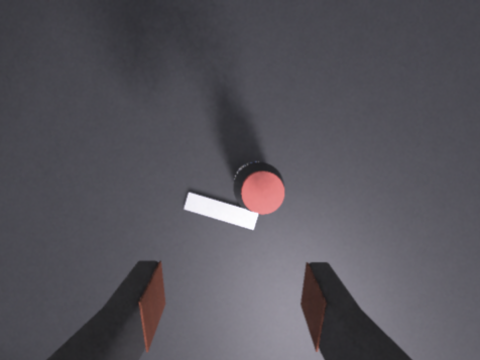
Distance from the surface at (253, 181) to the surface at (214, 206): 12cm
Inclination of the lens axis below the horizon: 86°
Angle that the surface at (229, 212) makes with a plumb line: 90°
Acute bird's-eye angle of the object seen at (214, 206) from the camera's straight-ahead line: 69°
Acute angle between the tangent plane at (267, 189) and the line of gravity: 90°
